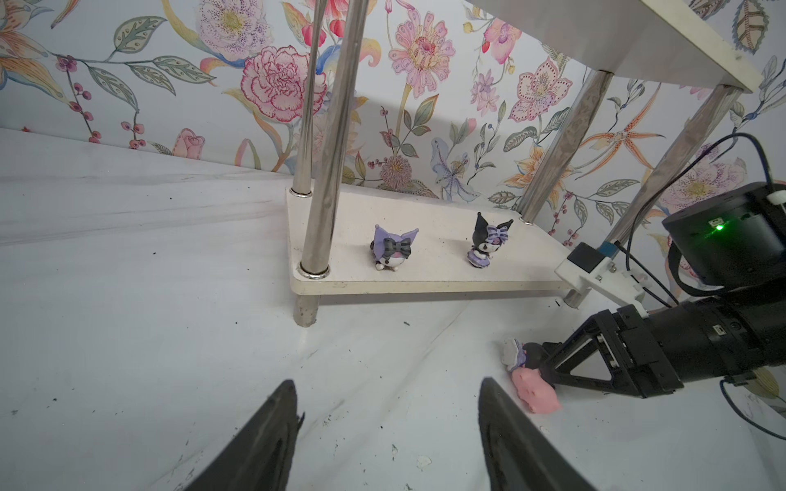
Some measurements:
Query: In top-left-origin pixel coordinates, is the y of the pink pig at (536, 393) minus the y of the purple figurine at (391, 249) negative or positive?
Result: Positive.
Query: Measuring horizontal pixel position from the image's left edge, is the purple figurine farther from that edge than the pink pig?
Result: No.
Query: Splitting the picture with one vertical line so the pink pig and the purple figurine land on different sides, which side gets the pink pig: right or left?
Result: Right.
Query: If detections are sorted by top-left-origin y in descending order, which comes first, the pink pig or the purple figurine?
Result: The pink pig.
